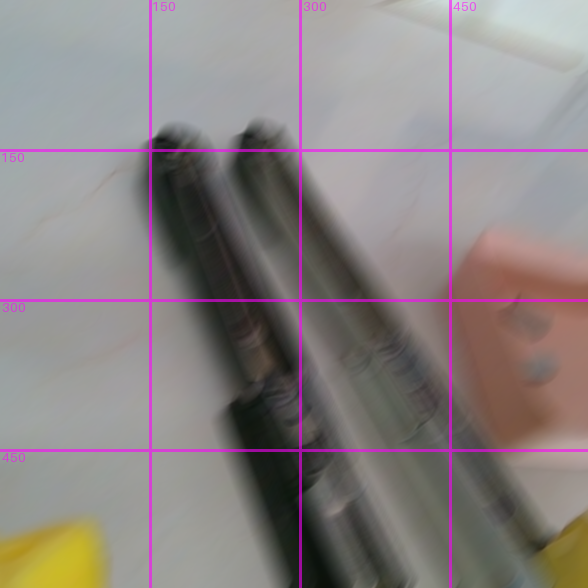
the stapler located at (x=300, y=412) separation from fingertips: 118 millimeters.
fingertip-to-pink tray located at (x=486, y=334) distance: 213 millimeters.
